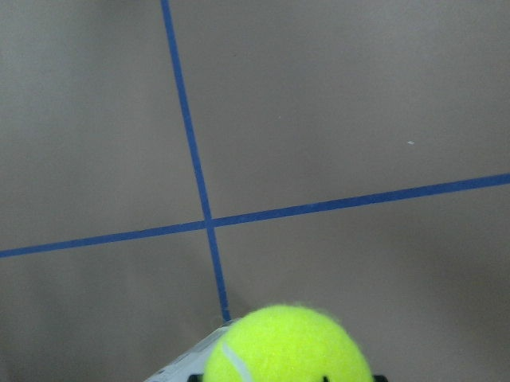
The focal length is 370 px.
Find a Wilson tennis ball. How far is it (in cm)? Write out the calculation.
Location: (282, 342)
Edge pixels: (217, 343), (355, 343)
Apparent size = 355 - 217 = 138 px
Actual size: about 5.3 cm
Depth = focal length * actual size / apparent size = 370 * 5.3 / 138 = 14.2 cm
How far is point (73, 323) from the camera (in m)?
0.502
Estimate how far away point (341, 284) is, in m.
0.394
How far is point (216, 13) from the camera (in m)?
0.421
